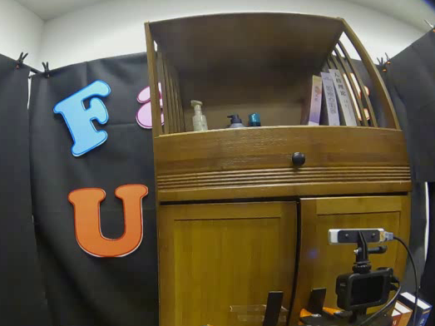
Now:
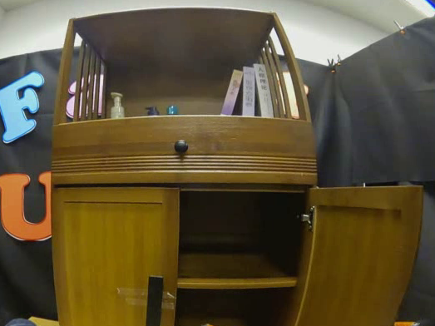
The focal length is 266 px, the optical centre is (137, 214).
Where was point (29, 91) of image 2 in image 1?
[95, 100]
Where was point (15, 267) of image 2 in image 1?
[91, 284]
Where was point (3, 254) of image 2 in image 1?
[78, 271]
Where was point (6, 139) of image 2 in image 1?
[75, 152]
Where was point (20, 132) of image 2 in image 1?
[90, 144]
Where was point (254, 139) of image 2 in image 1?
[360, 149]
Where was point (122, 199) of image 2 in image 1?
[239, 215]
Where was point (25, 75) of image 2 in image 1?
[88, 84]
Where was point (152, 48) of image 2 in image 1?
[227, 53]
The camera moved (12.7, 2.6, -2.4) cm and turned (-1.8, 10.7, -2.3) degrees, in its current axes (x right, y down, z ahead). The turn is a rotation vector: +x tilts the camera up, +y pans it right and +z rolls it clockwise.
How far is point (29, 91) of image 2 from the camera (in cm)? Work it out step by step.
In image 1: (95, 100)
Lens distortion: too large to triangulate
Estimated depth ≈ 93.7 cm
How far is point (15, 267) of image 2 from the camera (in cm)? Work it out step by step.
In image 1: (91, 284)
Lens distortion: too large to triangulate
Estimated depth ≈ 98.6 cm
